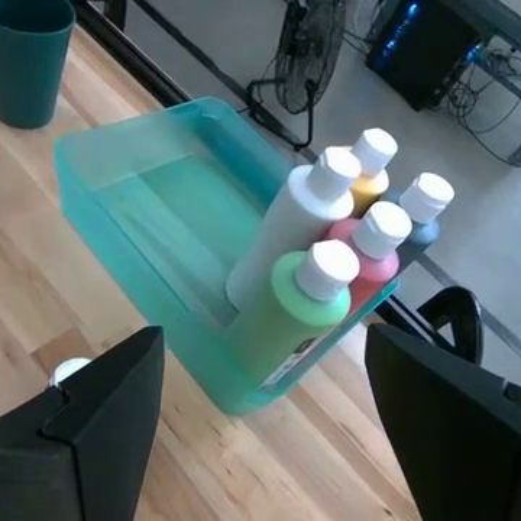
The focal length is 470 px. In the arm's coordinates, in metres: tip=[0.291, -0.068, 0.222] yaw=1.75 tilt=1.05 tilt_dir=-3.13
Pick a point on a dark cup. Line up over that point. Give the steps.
Dark cup: pixel (25, 58)
Where the gripper would land: (140, 518)
Offset right in the image ~ -0.143 m
Offset up in the image ~ 0.310 m
Image right, in the arm's axes = (cos(yaw), sin(yaw)) = (cos(1.75), sin(1.75)) = (-0.178, 0.984)
Image up, in the arm's axes = (-sin(yaw), cos(yaw)) = (-0.984, -0.178)
Move = offset right * image right + offset up * image up = -0.143 * (-0.178, 0.984) + 0.310 * (-0.984, -0.178) = (-0.280, -0.196) m
Target = tip + move = (0.291, -0.068) + (-0.280, -0.196) = (0.011, -0.264) m
Length of the move = sqrt((-0.280)**2 + (-0.196)**2) = 0.342 m
Lined up already (within 0.02 m)? 0.342 >= 0.02, so no
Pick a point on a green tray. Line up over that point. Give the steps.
Green tray: pixel (142, 203)
Where the gripper would land: (140, 518)
Offset right in the image ~ -0.029 m
Offset up in the image ~ 0.261 m
Image right, in the arm's axes = (cos(yaw), sin(yaw)) = (cos(1.75), sin(1.75)) = (-0.178, 0.984)
Image up, in the arm's axes = (-sin(yaw), cos(yaw)) = (-0.984, -0.178)
Move = offset right * image right + offset up * image up = -0.029 * (-0.178, 0.984) + 0.261 * (-0.984, -0.178) = (-0.252, -0.075) m
Target = tip + move = (0.291, -0.068) + (-0.252, -0.075) = (0.039, -0.143) m
Length of the move = sqrt((-0.252)**2 + (-0.075)**2) = 0.263 m
Lined up already (within 0.02 m)? 0.263 >= 0.02, so no
